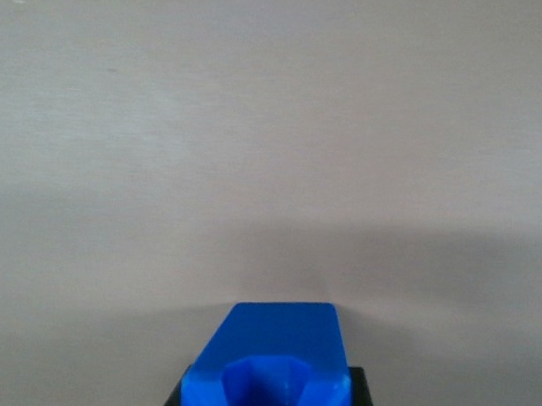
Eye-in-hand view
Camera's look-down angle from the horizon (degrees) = 86
